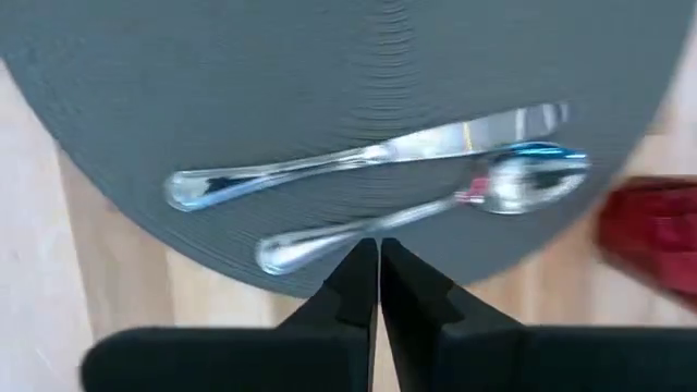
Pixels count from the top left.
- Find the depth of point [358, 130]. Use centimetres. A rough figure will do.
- Around 19 cm
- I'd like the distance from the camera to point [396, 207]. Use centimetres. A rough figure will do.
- Around 20 cm
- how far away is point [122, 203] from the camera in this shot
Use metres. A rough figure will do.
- Around 0.17 m
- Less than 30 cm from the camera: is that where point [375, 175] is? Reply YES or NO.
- YES
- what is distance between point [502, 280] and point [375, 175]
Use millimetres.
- Around 106 mm
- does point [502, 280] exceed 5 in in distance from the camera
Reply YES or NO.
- YES
